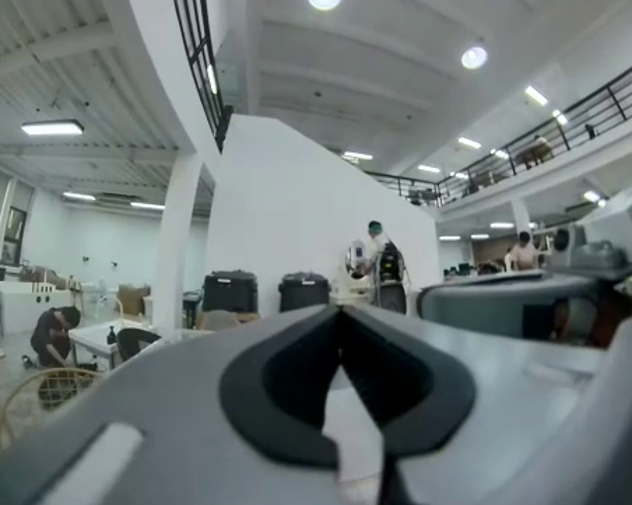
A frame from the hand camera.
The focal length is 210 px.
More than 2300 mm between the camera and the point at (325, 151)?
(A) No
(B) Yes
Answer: (B)
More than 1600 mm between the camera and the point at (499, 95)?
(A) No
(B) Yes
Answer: (B)
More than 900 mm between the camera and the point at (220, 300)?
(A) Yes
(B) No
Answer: (A)
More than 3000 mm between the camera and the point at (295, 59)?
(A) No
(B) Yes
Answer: (B)
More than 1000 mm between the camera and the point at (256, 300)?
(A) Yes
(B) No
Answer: (A)
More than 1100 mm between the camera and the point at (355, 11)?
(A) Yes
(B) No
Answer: (A)
